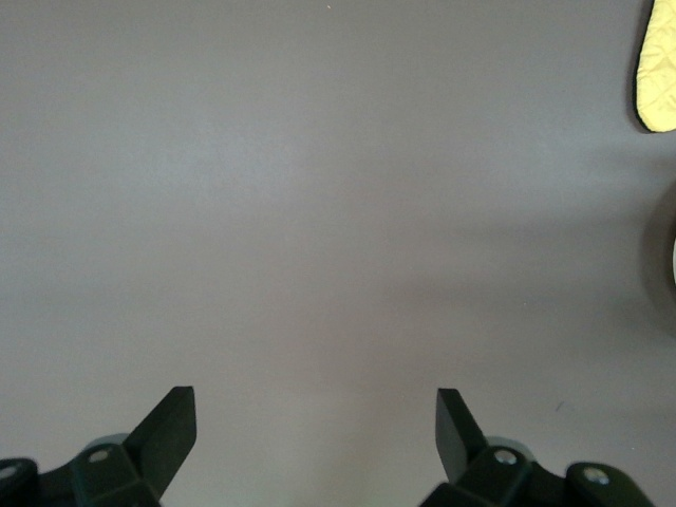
pixel [184, 237] camera range = 612 mm
pixel [500, 334] z distance from camera = 620 mm
shallower of pixel [564, 458] and pixel [550, 50] = pixel [550, 50]
